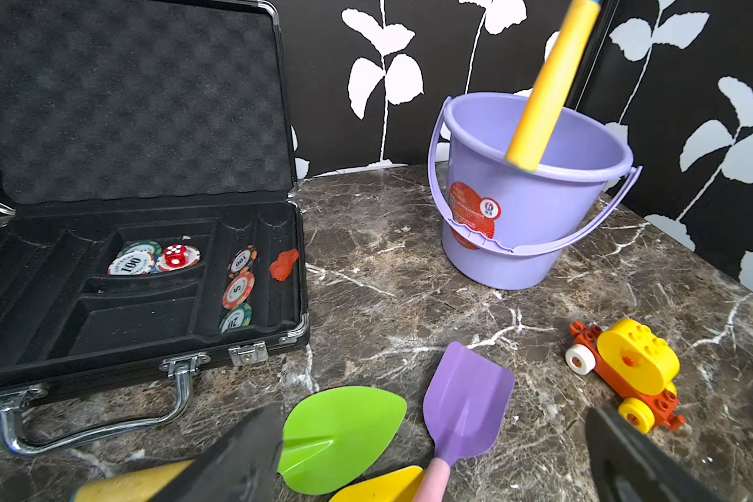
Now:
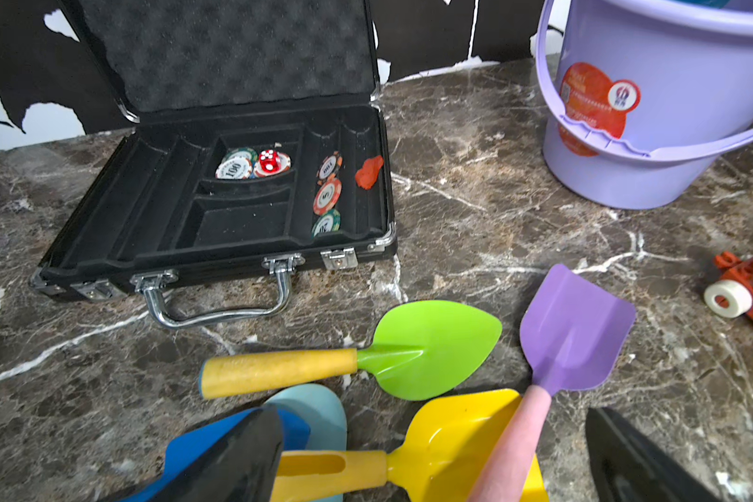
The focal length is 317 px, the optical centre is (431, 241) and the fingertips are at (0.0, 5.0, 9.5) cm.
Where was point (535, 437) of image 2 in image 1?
out of view
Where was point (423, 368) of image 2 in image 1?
[332, 458]
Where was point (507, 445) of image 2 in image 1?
out of view
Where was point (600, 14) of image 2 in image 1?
[467, 152]
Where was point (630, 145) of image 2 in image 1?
[499, 243]
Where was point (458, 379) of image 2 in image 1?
[366, 464]
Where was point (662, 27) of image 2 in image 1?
[506, 167]
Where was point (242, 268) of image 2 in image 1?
[133, 373]
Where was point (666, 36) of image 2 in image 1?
[509, 173]
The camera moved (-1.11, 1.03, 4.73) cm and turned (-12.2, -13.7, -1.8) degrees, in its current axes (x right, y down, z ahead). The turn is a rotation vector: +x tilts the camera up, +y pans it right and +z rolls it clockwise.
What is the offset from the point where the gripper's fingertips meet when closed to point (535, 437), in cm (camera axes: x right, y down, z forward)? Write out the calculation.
In image 1: out of view, so can't triangulate
Depth ≈ 20.0 cm
Right of the camera ≈ 6.6 cm
Down from the camera ≈ 11.6 cm
Offset = (right, down, depth) - fingertips = (6.6, 11.6, 20.0) - (0.0, 5.0, 9.5) = (6.6, 6.6, 10.5) cm
If I closed now, would that point be between the fingertips? no
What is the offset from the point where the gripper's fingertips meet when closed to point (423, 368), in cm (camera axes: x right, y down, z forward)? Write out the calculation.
In image 1: (332, 458)
Lens distortion: small
Without the rotation = (332, 458) rotated by (12.2, 13.7, 1.8) degrees = (412, 362)
Disparity in x = 412 - 423 = -11 px
Pixels from centre = 412 - 431 = -19 px
Depth = (focal length · move right - pixels from centre · move ahead) / disparity = (317 · (-1.11) - (-19) · 4.73) / (-11) = (-351.87 - (-89.87)) / (-11) = -262 / (-11) = 23.8 cm
Right of the camera ≈ -0.6 cm
Down from the camera ≈ 8.9 cm
Offset = (right, down, depth) - fingertips = (-0.6, 8.9, 23.8) - (0.0, 5.0, 9.5) = (-0.6, 3.9, 14.3) cm
If I closed now, would that point be between the fingertips? no
